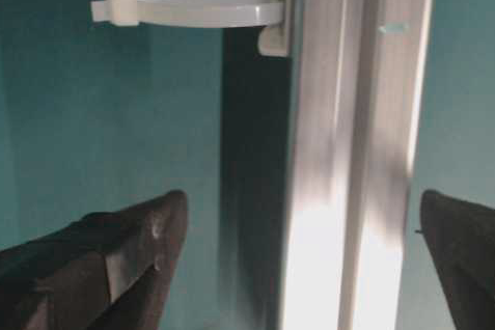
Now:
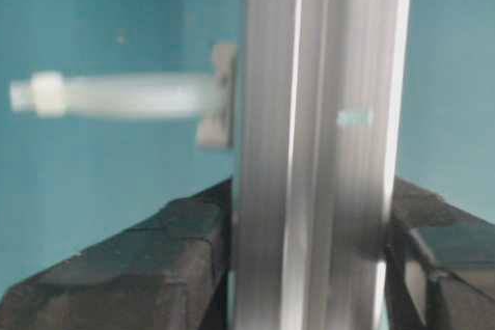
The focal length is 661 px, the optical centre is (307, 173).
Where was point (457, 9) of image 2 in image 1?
out of view
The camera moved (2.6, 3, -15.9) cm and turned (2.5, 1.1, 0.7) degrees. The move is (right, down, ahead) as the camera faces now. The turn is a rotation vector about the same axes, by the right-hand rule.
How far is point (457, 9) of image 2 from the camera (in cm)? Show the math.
In image 1: out of view, so can't triangulate
Depth ≈ 35.2 cm
